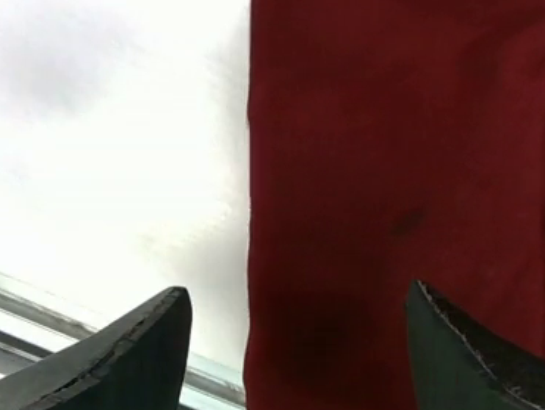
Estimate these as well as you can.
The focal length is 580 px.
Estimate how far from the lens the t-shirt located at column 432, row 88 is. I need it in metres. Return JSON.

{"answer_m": 0.192}

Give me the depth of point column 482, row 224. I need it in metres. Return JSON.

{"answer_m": 0.197}

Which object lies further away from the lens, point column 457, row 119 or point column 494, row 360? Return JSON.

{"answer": "point column 457, row 119"}

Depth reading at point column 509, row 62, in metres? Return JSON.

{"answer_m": 0.189}

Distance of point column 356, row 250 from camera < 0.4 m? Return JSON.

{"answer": true}

